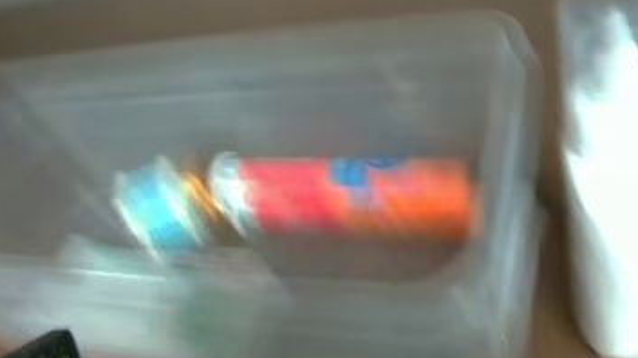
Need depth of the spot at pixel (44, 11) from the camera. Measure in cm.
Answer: About 71.6 cm.
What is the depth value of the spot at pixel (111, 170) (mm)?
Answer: Looks like 402 mm.
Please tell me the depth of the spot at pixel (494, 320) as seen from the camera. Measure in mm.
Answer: The depth is 185 mm.
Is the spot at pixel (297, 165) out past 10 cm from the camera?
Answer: Yes.
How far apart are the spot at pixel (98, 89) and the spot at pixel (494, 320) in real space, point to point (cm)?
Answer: Roughly 25.3 cm.
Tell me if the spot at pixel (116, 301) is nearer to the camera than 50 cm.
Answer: Yes.
